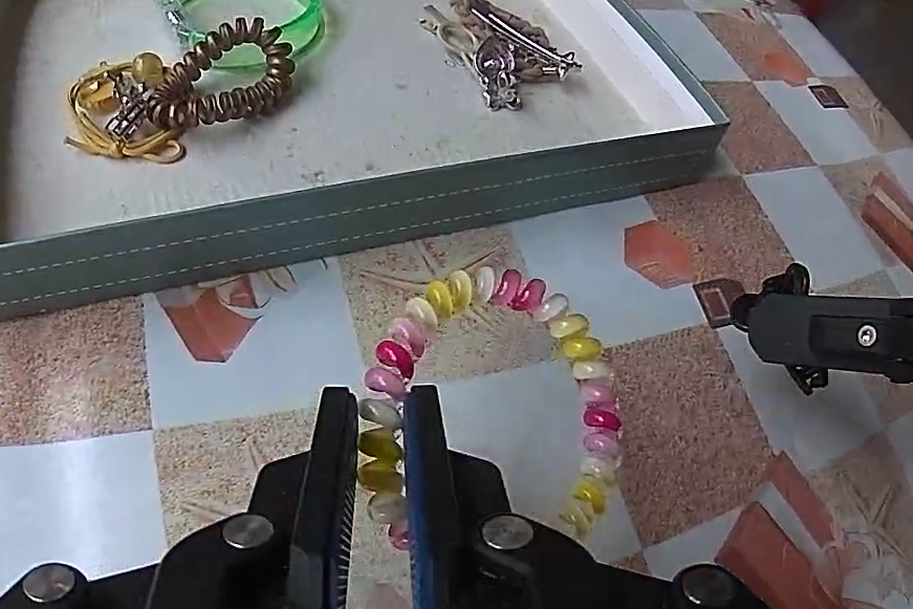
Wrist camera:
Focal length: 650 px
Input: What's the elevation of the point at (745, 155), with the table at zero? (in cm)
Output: 0.0 centimeters.
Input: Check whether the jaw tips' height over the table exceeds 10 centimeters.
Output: No.
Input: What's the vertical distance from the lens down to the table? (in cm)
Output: 17.2 centimeters.
